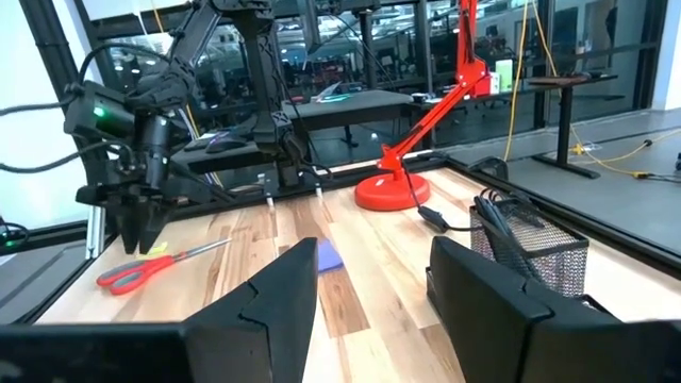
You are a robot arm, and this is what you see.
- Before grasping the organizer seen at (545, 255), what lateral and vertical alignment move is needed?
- Approximately 147 mm to the right and 88 mm down.
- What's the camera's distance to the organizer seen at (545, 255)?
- About 273 mm.
